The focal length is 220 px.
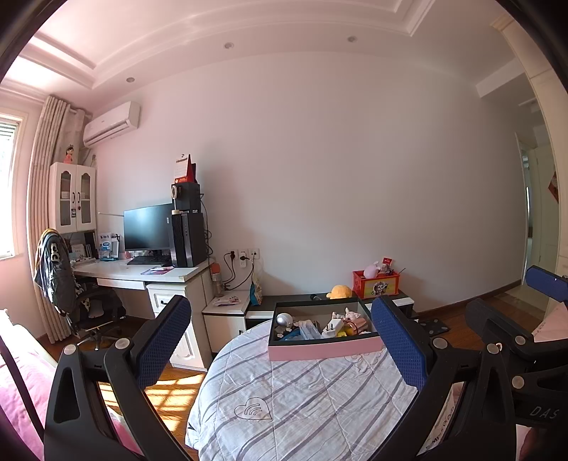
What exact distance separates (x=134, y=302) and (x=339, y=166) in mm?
2367

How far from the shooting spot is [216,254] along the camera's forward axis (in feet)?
5.63

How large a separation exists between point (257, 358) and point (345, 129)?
172.4cm

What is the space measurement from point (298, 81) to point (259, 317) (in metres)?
1.93

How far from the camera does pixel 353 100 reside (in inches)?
61.95

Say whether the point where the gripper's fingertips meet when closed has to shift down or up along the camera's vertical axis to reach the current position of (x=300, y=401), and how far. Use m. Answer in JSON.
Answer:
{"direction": "down", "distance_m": 0.281}

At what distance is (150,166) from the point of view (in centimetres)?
170.8

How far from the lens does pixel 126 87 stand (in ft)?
5.07

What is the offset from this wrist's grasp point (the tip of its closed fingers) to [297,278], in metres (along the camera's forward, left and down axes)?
(1.567, -0.143, 0.316)

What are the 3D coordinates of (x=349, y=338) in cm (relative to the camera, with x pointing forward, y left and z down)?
(45.5, -16.6, 24.7)

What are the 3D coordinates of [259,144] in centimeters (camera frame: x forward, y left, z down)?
(164.2, 15.9, -71.6)

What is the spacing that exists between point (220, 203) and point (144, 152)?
980 millimetres

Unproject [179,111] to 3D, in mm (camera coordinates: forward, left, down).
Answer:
(1659, 939, -1140)

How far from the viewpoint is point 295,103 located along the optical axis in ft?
5.26

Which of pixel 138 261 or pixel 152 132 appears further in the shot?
pixel 152 132

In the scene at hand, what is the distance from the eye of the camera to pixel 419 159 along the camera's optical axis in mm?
1577

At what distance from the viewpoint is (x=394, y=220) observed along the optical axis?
162.7 cm

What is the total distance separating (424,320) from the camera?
1598 millimetres

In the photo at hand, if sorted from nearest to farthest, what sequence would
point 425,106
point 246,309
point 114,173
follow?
1. point 246,309
2. point 425,106
3. point 114,173

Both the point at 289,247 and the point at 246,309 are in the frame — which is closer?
the point at 246,309

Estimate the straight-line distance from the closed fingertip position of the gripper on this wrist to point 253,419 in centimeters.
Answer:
32.7

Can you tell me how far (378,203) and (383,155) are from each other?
1.363ft

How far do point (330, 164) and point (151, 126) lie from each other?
5.693ft

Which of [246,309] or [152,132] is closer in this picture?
[246,309]

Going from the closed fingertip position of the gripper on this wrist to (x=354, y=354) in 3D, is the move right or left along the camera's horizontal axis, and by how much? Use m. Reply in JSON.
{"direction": "right", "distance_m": 0.183}

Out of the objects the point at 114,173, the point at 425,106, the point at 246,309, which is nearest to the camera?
the point at 246,309

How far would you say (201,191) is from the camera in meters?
1.69
